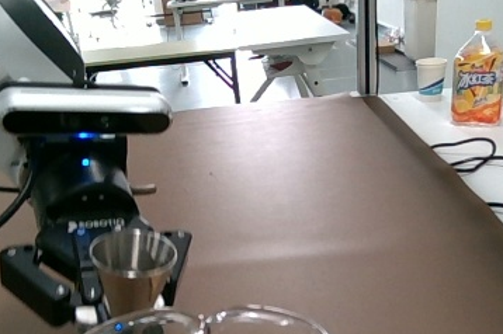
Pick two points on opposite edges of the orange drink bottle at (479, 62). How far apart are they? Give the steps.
Actual size ~ 19.7 cm
Edge pixels: (475, 123), (483, 20)
Size in the image = sqrt((483 - 475)**2 + (123 - 20)**2) = 103 px
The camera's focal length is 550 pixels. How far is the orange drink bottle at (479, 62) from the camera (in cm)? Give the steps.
Distance from the camera = focal length * actual size / size in the image = 550 * 19.7 / 103 = 105.2 cm
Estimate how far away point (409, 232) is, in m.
0.71
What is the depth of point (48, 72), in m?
0.36
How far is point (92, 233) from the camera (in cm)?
34.0
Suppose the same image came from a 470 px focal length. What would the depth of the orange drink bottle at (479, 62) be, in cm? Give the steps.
Distance from the camera = focal length * actual size / size in the image = 470 * 19.7 / 103 = 89.9 cm
